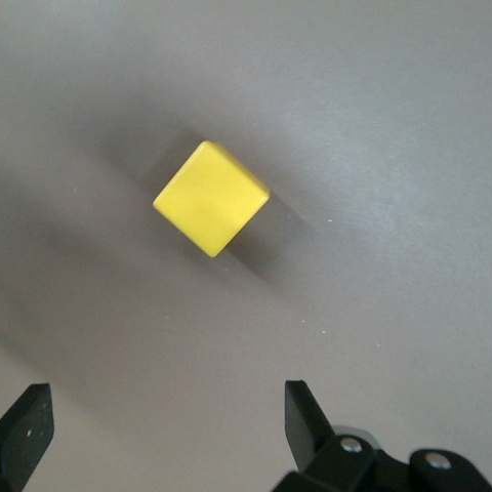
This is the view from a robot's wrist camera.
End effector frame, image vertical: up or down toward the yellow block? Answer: up
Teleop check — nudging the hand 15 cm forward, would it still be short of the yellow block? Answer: no
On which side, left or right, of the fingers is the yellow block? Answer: right
